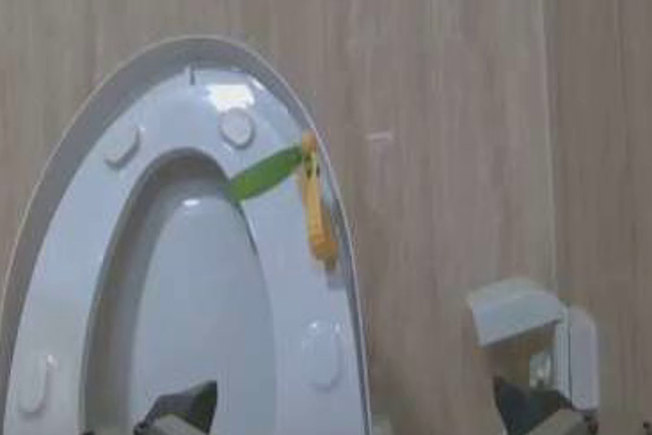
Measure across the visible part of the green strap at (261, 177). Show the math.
Actual size ≈ 8.1 cm
Endpoints: (231, 194), (301, 155)
Size in the image = √((301 - 231)² + (194 - 155)²) = 80 px
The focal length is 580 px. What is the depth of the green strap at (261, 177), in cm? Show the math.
Distance = focal length · actual size / size in the image = 580 · 8.1 / 80 = 58.7 cm
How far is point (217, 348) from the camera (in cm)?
62.9
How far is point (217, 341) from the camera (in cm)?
63.0
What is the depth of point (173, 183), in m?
0.651
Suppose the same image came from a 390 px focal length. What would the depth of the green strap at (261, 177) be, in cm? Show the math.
Distance = focal length · actual size / size in the image = 390 · 8.1 / 80 = 39.5 cm
